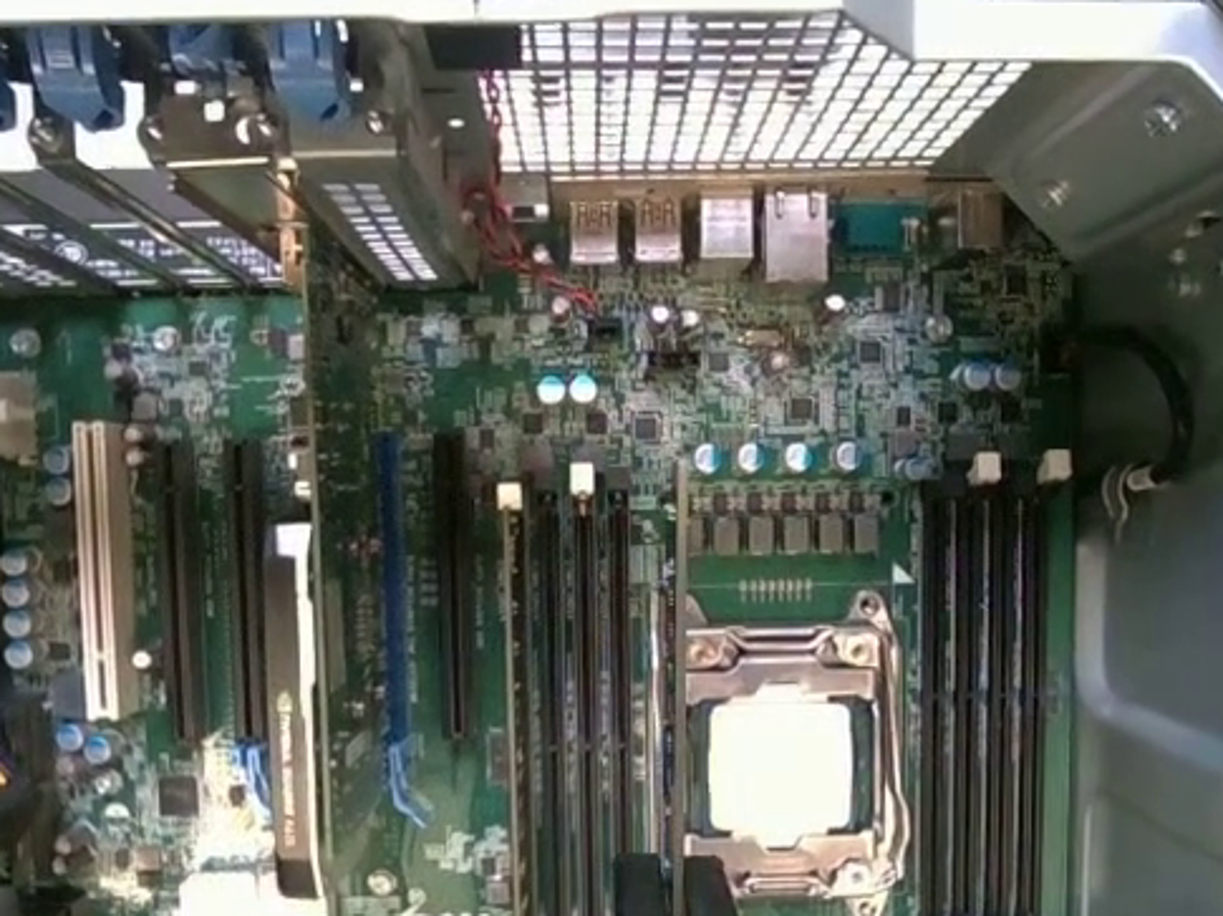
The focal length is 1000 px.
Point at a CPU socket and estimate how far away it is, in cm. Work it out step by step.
Position in the image: (800, 808)
Edges: (795, 628), (798, 898)
Size in pixels = √((798 - 795)² + (898 - 628)²) = 270 px
True size ≈ 8.2 cm
Distance = focal length · true size / size in pixels = 1000 · 8.2 / 270 = 30.4 cm
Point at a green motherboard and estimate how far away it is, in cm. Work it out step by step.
Position in the image: (470, 500)
Edges: (46, 698), (926, 576)
Size in pixels = √((926 - 46)² + (698 - 576)²) = 888 px
True size ≈ 26.5 cm
Distance = focal length · true size / size in pixels = 1000 · 26.5 / 888 = 29.8 cm
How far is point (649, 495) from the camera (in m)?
0.297
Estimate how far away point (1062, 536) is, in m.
0.298
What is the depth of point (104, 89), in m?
0.171
